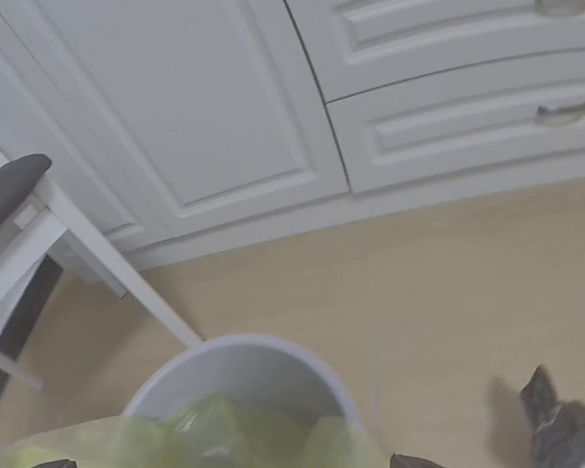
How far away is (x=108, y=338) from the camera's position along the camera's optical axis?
0.707 m

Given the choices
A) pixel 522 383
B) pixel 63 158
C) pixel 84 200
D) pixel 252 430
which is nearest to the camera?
pixel 252 430

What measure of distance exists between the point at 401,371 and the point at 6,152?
2.821ft

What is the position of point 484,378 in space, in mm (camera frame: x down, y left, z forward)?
(183, -268, 419)

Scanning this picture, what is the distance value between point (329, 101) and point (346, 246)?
274 mm

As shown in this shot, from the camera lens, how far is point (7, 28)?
412 mm

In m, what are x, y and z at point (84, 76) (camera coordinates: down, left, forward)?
(-0.280, 0.335, 0.495)

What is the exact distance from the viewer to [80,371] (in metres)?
0.653

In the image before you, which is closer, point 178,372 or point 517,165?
point 178,372

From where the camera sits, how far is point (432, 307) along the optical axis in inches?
20.64

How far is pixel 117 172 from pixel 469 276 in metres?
0.669

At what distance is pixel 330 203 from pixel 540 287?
39.7 cm

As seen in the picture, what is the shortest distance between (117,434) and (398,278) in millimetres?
491

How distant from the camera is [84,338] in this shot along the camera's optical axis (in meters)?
0.737

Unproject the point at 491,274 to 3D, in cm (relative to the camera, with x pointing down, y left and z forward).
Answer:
(5.6, -32.6, 53.1)

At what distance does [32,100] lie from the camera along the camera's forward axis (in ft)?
1.667

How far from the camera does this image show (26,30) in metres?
0.422

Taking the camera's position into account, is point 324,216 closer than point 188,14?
No

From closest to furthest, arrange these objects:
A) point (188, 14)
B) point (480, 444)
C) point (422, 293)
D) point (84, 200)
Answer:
point (480, 444) < point (188, 14) < point (422, 293) < point (84, 200)

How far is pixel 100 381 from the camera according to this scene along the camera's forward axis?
2.008ft

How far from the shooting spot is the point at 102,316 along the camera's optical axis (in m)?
0.776

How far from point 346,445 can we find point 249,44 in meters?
0.513

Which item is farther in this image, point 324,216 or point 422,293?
point 324,216
